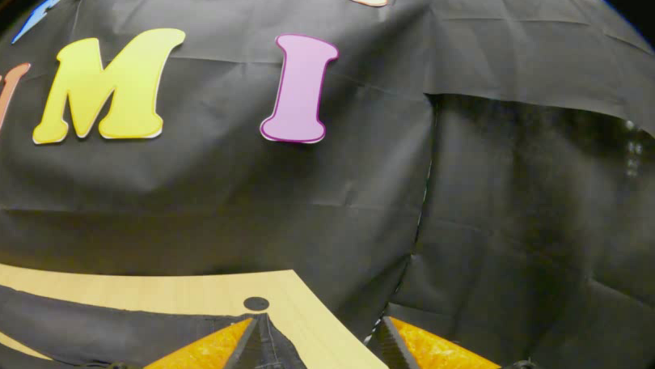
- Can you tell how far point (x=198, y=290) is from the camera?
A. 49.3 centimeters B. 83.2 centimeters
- A
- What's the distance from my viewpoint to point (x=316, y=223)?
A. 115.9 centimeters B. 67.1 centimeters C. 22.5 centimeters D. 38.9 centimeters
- B
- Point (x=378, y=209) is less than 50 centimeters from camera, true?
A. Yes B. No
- B
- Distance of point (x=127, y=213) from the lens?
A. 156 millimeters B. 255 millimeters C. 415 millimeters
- C
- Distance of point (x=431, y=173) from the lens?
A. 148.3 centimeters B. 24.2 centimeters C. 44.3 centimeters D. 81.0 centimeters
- D
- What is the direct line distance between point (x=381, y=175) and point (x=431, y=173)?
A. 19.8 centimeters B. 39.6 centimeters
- A
